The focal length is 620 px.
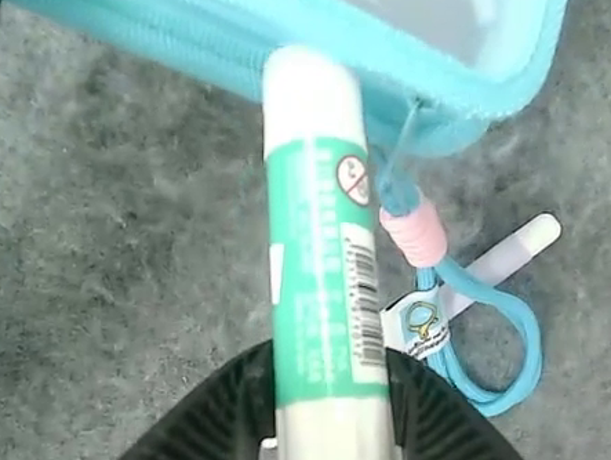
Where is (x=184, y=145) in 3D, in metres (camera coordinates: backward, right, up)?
(-0.232, -0.043, 0.030)

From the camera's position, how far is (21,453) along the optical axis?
0.864 feet

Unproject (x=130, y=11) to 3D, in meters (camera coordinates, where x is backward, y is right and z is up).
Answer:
(-0.145, -0.038, 0.048)

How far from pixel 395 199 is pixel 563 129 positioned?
80 mm

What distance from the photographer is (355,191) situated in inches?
4.90

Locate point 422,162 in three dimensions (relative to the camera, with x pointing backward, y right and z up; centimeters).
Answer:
(-22.8, 4.3, 2.5)

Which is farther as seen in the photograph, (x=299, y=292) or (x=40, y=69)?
(x=40, y=69)

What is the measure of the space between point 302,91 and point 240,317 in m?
0.13

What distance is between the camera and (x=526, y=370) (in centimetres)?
24.0

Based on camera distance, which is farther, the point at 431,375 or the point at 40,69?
the point at 40,69

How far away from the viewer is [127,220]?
0.24 meters

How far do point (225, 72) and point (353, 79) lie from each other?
3.3cm

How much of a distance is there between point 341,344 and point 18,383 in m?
0.19

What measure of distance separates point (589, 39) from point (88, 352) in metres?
0.22

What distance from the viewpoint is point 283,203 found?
125 millimetres

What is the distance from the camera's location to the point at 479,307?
23.8 cm

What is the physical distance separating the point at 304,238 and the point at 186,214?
126 millimetres

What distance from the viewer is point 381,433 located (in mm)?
110

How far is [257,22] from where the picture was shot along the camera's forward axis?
5.46 inches

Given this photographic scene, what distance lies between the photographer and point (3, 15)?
0.23 m
